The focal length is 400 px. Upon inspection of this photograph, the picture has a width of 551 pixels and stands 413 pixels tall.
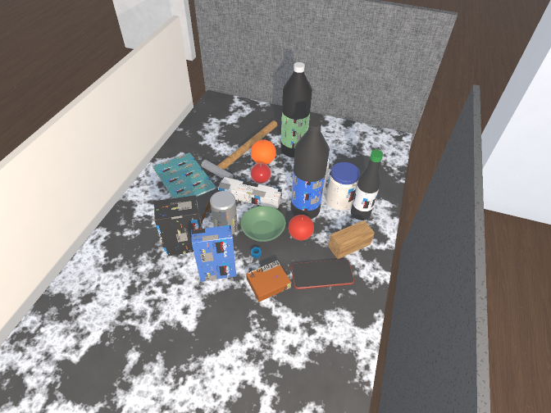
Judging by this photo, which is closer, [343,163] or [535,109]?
[343,163]

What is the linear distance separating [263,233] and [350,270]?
0.259m

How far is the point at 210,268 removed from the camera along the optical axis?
975 mm

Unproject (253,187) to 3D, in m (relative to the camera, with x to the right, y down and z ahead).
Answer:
(-0.064, -0.057, 1.183)

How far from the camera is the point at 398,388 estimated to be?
119.4cm

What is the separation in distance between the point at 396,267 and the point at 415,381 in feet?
2.790

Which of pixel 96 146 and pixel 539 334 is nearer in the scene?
pixel 96 146

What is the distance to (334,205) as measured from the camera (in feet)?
3.832

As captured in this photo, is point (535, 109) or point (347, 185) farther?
point (535, 109)

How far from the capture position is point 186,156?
4.306 feet

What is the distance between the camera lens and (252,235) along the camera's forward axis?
1.105 meters

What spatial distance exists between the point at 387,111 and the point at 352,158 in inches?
9.23

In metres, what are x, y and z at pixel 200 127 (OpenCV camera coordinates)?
(-0.268, -0.283, 1.429)

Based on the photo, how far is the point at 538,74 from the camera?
1.533 meters

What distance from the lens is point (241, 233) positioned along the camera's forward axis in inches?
44.00

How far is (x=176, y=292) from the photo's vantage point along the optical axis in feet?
3.250

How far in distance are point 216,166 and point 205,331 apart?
1.743 ft

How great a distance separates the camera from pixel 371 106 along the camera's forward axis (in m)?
1.414

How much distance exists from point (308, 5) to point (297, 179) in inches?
22.90

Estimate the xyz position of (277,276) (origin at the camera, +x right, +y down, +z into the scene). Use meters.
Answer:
(0.005, 0.176, 0.996)

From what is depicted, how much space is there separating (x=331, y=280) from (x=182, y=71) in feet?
3.304
